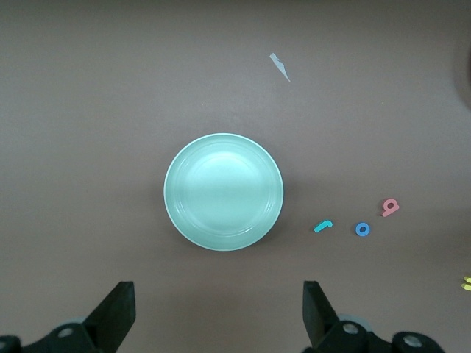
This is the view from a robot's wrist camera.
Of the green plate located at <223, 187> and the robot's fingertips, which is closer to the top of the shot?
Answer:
The green plate located at <223, 187>.
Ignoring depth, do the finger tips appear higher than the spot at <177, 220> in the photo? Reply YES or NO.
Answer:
NO.
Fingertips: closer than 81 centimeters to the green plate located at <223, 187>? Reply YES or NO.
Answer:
YES.
